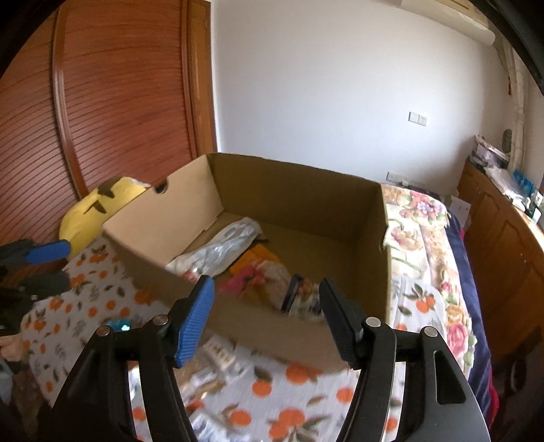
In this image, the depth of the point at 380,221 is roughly 21.6 cm.
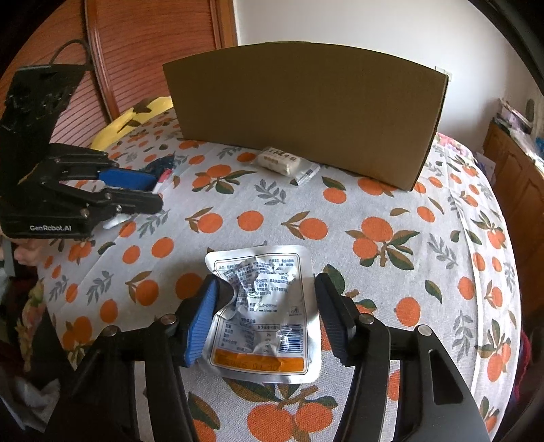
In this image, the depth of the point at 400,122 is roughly 12.9 cm.
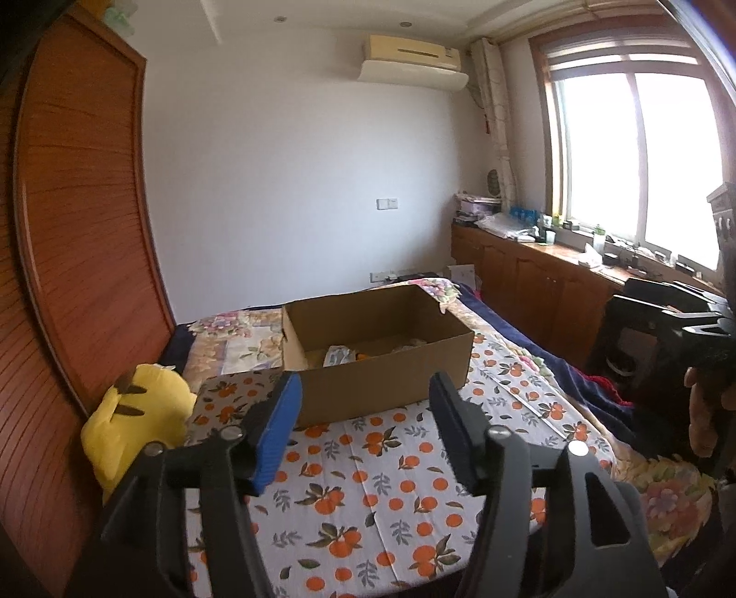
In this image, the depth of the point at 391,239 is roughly 227.0 cm.
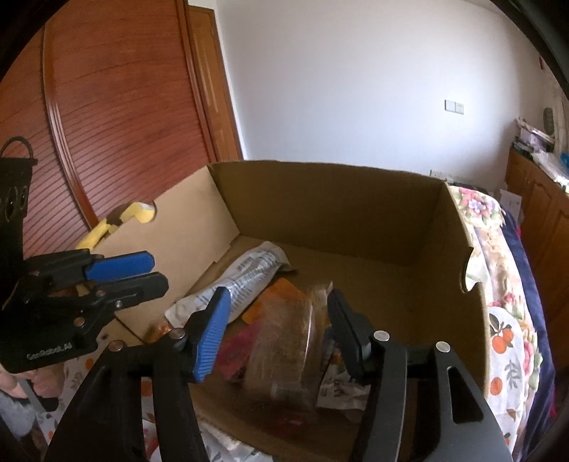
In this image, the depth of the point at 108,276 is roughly 13.0 cm.
